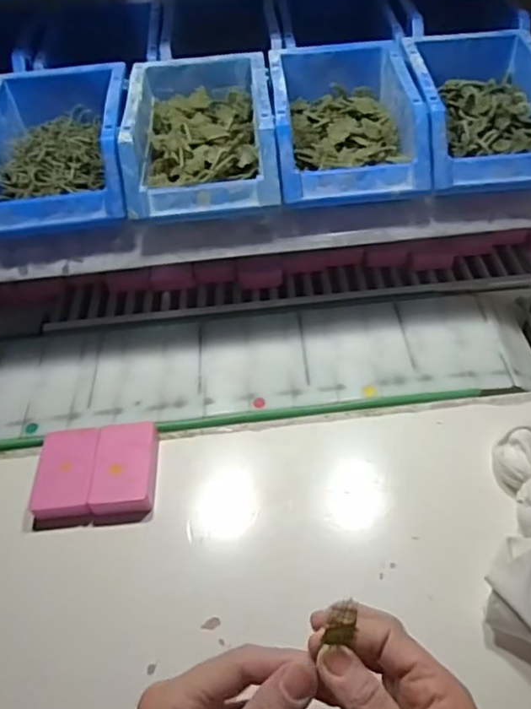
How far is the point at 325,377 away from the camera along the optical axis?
0.509 m

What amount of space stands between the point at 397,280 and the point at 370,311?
0.058m

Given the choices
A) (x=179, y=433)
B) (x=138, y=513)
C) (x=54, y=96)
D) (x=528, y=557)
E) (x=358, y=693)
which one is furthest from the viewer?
(x=54, y=96)

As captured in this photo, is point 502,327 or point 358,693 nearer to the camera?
point 358,693

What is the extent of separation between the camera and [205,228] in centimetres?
50.1

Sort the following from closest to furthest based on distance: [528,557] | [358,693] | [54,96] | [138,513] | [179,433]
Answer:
[358,693]
[528,557]
[138,513]
[179,433]
[54,96]

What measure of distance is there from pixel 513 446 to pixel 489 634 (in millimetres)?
133

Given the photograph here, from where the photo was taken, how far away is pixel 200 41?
711 mm

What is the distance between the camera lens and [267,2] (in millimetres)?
621

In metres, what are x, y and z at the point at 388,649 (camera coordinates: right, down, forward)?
(0.061, 0.145, 0.292)

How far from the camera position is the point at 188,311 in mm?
593

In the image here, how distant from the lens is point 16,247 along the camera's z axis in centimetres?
49.2

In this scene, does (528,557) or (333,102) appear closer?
(528,557)

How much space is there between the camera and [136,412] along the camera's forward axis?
509 millimetres

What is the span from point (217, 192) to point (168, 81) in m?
0.155

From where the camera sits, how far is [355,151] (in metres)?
0.483

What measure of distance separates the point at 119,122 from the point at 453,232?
0.965 feet

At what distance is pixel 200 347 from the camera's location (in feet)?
1.801

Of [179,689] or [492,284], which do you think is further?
[492,284]

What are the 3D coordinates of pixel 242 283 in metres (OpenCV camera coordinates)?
(-0.023, -0.075, 0.598)

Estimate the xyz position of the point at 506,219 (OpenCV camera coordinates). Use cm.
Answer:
(20.9, -11.8, 48.4)

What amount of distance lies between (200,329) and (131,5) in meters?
0.383

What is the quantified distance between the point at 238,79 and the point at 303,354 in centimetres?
26.9
